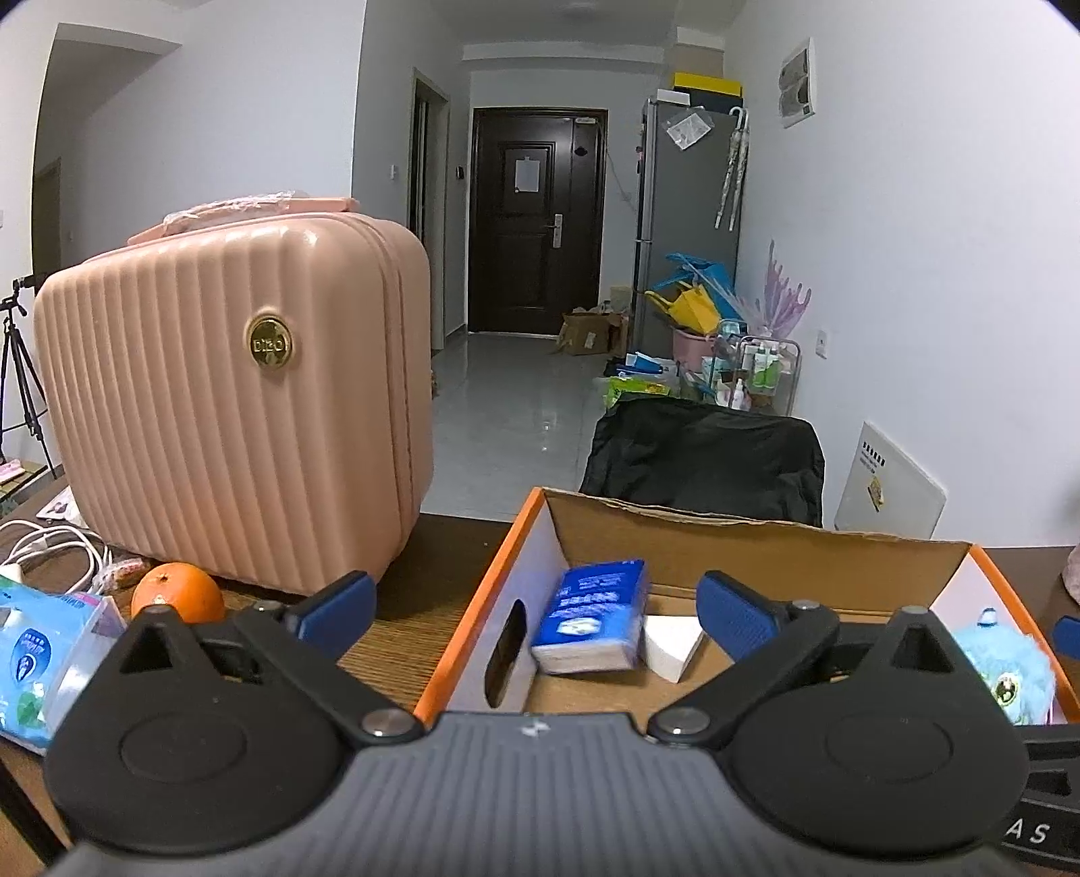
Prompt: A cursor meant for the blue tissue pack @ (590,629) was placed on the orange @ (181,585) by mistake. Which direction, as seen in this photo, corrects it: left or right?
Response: Right.

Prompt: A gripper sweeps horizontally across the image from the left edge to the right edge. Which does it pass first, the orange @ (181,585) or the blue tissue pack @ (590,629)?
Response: The orange.

